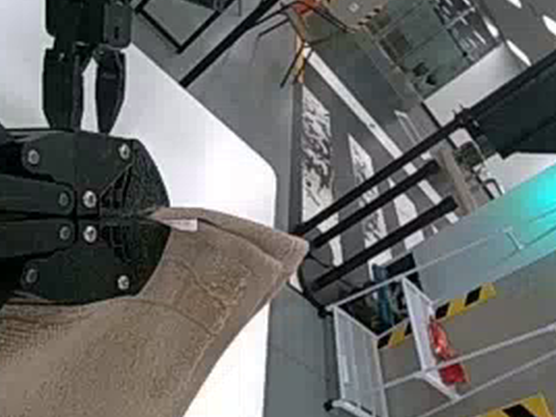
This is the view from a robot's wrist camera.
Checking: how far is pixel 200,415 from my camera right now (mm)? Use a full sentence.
The range from the camera to pixel 200,415 is 489 millimetres.

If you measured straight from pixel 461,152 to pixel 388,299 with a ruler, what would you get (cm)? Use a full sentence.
Taking depth into account, pixel 461,152 and pixel 388,299 are 917.3 centimetres apart.

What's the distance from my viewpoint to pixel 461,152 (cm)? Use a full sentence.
Measured from the camera, pixel 461,152 is 1079.0 centimetres away.

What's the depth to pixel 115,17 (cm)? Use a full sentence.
From the viewpoint of this photo, pixel 115,17 is 46.0 centimetres away.

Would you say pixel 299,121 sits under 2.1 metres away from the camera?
No.

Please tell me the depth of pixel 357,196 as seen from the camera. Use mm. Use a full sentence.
Relative to the camera, pixel 357,196 sits at a depth of 2250 millimetres.

